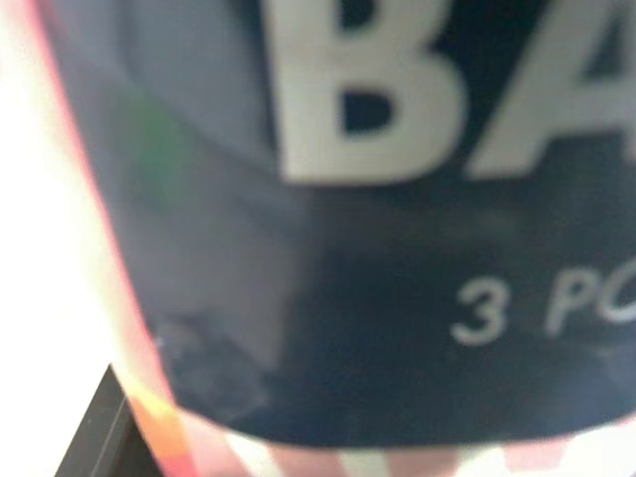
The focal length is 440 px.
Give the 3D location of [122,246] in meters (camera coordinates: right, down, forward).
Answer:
(-0.029, 0.001, 0.066)

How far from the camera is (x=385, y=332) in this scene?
6.2 cm

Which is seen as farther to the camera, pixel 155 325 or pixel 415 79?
pixel 155 325

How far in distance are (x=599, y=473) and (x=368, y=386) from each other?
51 mm

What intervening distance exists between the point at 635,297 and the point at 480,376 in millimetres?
24

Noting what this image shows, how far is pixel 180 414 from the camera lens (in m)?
0.082

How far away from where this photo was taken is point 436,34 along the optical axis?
0.045 metres

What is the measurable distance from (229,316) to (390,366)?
0.081 ft

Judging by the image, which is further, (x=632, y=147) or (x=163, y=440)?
(x=163, y=440)

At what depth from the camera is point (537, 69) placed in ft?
0.152

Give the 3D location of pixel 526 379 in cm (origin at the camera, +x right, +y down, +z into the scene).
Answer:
(3.1, 2.1, 6.6)

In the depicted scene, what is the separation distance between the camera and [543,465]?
0.259 feet

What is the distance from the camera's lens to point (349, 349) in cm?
6.4

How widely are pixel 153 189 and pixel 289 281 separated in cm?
2.2

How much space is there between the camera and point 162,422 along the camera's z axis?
0.283 feet

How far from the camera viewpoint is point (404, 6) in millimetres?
44

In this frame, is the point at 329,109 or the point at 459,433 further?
the point at 459,433

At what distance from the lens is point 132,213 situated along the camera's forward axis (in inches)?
2.45

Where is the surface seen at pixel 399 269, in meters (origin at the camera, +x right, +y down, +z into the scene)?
(0.010, 0.004, 0.057)

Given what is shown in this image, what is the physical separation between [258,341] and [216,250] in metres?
0.016
